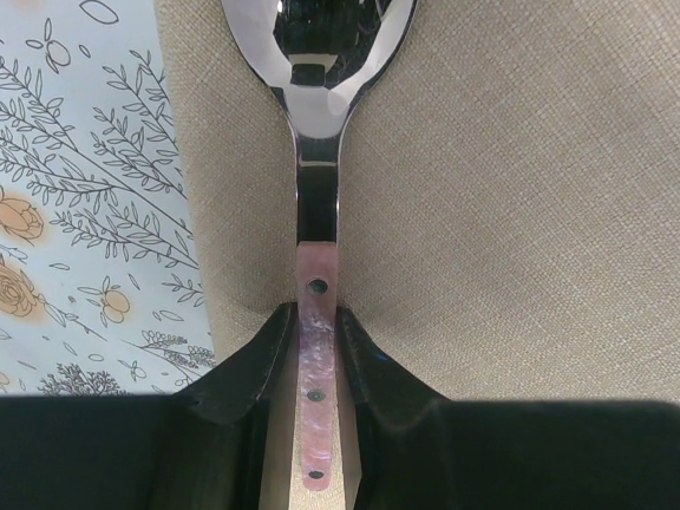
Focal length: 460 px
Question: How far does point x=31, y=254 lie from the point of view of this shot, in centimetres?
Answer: 16.6 cm

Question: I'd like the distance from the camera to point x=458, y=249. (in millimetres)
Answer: 131 mm

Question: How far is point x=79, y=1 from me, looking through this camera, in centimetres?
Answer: 11.7 cm

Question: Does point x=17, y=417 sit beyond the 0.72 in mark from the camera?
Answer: yes

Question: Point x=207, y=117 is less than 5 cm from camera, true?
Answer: no

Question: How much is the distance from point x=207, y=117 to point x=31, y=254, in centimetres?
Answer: 9.6 cm

